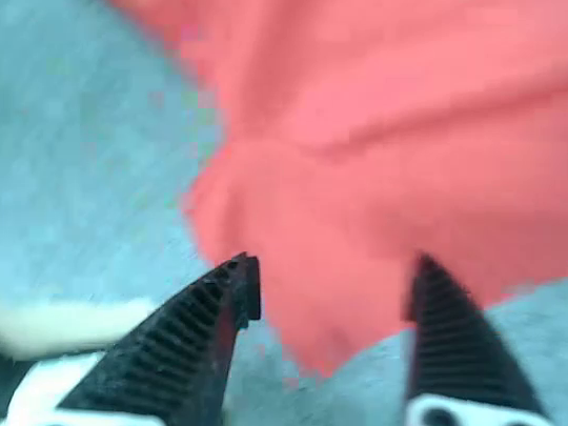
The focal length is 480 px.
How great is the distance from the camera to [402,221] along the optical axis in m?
0.201

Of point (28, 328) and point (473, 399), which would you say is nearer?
point (473, 399)

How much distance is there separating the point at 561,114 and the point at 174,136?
0.482 ft

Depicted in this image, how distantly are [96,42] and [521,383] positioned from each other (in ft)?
0.554

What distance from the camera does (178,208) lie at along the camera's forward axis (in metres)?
0.203

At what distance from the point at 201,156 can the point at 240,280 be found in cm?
8.4

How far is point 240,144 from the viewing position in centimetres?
18.9

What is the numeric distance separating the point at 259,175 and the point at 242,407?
0.435 feet

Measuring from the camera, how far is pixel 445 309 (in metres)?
0.108

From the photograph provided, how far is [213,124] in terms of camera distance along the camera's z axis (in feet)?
0.610

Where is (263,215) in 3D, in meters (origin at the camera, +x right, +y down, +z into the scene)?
(-0.009, 0.001, 0.204)

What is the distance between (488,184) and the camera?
0.190 meters

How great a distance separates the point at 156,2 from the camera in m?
0.167

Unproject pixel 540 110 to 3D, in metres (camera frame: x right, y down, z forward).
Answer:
(0.095, -0.038, 0.175)

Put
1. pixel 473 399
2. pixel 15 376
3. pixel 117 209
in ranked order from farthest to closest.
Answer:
pixel 15 376 → pixel 117 209 → pixel 473 399

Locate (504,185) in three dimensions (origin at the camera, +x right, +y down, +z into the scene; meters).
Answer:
(0.088, -0.011, 0.190)

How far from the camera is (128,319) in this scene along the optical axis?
0.766 feet

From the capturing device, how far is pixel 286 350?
0.237 metres

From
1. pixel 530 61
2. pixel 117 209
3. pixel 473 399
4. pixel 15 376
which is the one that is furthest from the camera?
pixel 15 376

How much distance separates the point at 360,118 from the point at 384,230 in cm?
5.1

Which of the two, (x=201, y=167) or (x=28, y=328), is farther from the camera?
(x=28, y=328)

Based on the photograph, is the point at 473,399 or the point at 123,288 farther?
the point at 123,288

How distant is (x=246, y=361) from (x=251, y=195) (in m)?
0.091
